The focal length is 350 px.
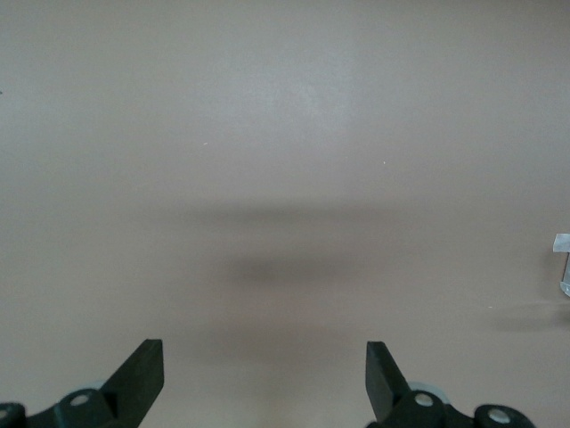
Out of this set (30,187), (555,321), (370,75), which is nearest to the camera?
(370,75)

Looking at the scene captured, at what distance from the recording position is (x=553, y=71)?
505 mm

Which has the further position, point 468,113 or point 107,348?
point 107,348

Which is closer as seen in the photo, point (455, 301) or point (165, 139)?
point (165, 139)

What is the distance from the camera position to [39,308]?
0.590m

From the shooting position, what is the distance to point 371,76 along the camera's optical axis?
510 mm

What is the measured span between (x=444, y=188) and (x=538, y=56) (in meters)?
0.228

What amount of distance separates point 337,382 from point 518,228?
0.401 metres

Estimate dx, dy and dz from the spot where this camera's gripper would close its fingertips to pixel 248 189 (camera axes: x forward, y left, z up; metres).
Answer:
(0.381, 0.051, 0.107)

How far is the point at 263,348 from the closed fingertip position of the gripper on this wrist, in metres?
0.468

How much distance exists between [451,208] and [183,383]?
0.553 meters

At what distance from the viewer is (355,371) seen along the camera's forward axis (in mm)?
606

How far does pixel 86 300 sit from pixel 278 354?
34.2cm

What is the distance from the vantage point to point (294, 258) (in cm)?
56.7

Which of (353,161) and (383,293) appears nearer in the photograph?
(353,161)

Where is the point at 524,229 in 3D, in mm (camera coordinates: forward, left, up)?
(554, -383, -19)

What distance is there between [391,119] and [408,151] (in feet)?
0.183

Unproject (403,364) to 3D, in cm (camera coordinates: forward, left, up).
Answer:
(60.3, -20.4, -25.7)

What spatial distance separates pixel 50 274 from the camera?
0.577m

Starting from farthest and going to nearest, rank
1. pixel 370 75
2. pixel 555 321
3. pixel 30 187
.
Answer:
pixel 555 321 → pixel 30 187 → pixel 370 75

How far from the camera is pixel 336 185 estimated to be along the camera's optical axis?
21.38 inches

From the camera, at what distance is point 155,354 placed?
0.469ft

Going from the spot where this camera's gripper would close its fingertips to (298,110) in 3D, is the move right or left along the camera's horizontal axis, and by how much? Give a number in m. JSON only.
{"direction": "right", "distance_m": 0.027}

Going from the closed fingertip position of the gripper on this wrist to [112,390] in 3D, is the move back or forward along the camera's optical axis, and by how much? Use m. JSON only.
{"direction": "back", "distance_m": 0.049}

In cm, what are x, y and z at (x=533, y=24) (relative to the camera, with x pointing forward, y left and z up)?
(49.3, -35.4, 27.8)

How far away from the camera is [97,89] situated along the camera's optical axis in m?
0.517

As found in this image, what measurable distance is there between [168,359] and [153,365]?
0.526 m
